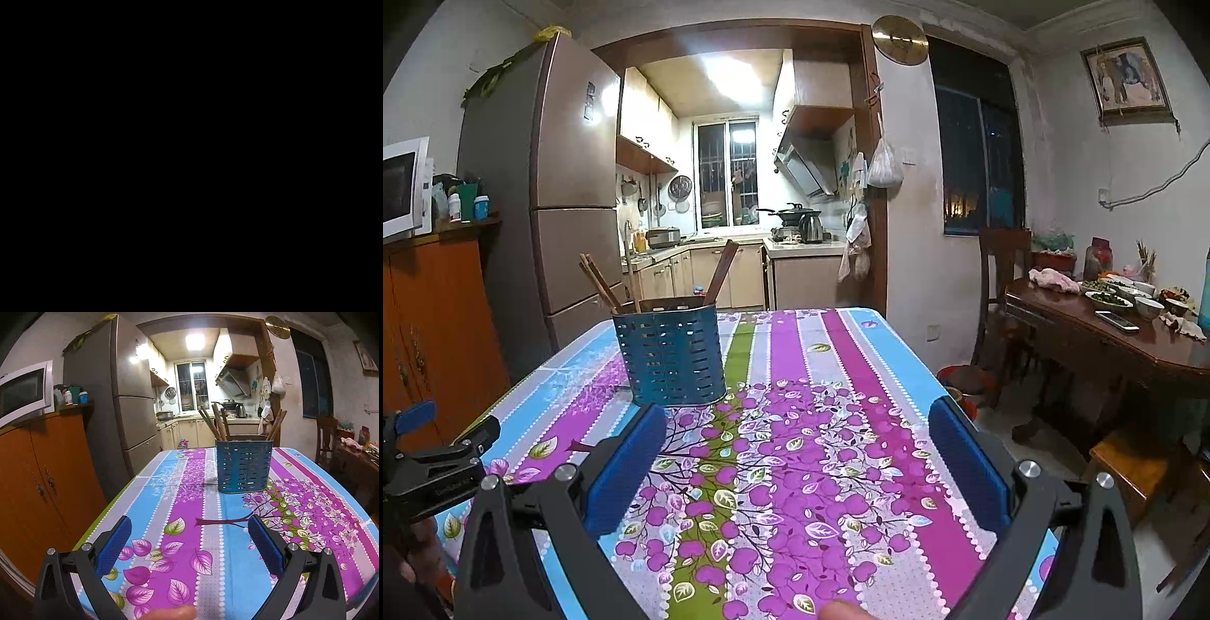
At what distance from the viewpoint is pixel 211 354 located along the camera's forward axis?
8.216 feet

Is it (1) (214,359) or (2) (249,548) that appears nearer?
(2) (249,548)

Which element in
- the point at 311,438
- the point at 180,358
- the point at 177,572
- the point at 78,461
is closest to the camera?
the point at 177,572

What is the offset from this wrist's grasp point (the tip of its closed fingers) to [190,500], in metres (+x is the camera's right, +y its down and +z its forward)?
(0.003, 0.034, 0.237)

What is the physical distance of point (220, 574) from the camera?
0.181 m

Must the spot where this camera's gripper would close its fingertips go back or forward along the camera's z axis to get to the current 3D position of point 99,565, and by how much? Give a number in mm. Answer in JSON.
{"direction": "back", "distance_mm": 75}

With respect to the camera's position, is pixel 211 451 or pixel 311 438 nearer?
pixel 211 451

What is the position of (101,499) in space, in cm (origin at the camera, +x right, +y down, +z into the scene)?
(-61.7, 18.4, 87.7)

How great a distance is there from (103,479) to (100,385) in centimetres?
67.4

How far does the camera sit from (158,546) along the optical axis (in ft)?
0.806

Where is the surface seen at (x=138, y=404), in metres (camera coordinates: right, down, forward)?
(-0.371, -0.505, 0.950)

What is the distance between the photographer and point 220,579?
173 mm

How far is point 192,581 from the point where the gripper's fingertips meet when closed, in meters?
0.135

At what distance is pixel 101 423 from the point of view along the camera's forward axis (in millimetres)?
793

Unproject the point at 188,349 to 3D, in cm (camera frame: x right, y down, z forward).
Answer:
(0.0, -255.2, 221.0)

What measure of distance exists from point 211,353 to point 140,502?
3.545m

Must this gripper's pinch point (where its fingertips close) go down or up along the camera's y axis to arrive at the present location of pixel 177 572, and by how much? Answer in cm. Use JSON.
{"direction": "down", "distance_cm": 12.1}

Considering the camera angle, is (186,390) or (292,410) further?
(186,390)

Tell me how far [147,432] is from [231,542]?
1068 mm

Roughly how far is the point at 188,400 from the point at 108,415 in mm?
2960

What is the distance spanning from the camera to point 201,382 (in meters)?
3.098

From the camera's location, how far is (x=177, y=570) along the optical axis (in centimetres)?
19.6

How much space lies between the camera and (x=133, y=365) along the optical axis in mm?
788

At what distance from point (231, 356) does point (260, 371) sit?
424mm

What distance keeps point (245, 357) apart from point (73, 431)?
200.8 centimetres

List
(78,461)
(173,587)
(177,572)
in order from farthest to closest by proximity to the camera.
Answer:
(78,461) > (177,572) > (173,587)

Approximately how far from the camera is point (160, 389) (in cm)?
305.5
